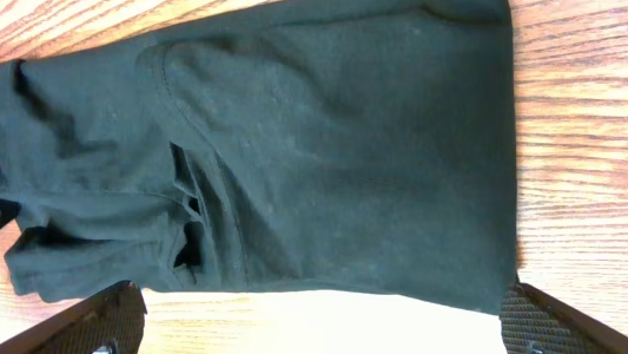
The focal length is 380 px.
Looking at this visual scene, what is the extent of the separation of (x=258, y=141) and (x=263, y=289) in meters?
0.12

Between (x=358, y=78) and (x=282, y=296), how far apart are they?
0.19 meters

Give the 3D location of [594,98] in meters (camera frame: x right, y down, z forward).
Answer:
(0.127, -0.035, 0.167)

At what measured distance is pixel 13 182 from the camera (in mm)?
292

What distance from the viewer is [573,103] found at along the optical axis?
171mm

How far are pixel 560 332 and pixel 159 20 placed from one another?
0.793ft

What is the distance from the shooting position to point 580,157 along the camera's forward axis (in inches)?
7.14

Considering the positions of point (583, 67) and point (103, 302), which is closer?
point (103, 302)

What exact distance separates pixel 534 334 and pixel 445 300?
157 mm

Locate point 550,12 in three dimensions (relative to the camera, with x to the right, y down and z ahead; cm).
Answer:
(10.2, -7.1, 15.8)

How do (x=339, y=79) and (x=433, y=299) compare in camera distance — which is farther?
(x=433, y=299)

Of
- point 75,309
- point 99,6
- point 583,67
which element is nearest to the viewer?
point 75,309

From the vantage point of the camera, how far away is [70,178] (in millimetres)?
271

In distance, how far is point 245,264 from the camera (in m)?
0.26

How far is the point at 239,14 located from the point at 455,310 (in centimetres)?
22.6

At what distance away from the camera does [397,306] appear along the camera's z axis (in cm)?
26.7

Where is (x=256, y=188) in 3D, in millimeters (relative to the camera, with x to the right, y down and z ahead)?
(-36, 7, 238)

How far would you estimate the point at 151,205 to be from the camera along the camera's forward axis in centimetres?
26.9

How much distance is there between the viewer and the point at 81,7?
0.24 metres

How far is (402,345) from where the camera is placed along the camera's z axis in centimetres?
28.3

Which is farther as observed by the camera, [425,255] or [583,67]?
[425,255]

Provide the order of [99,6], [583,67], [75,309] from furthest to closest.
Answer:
1. [99,6]
2. [583,67]
3. [75,309]

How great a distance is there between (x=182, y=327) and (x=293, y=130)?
265 mm
